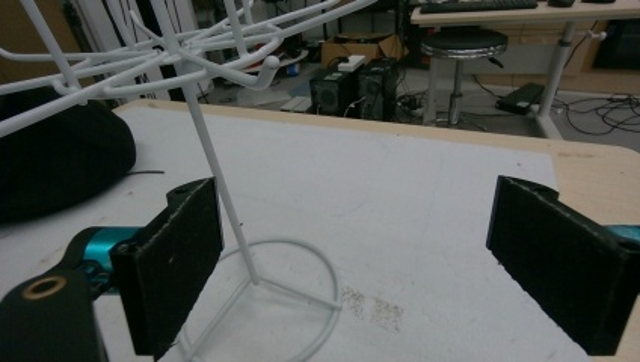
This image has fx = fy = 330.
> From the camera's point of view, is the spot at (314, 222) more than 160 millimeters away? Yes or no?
Yes.
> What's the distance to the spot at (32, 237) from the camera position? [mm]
Around 374 millimeters.
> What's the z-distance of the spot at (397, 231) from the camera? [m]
Around 0.325 meters.
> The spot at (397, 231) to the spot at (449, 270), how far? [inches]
Around 2.4 inches.
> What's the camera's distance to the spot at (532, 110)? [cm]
Around 185.8 centimeters.
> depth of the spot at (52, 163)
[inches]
Around 15.8 inches.
